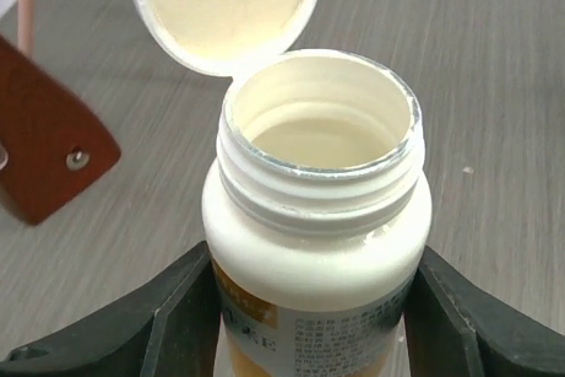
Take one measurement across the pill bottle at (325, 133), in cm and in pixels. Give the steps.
Physical size: about 4.0 cm
Endpoints: (212, 164), (419, 108)
Size in the image = sqrt((419 - 212)^2 + (164 - 108)^2) = 214 px
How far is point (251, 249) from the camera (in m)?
0.099
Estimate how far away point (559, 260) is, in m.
0.384
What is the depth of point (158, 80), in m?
0.569
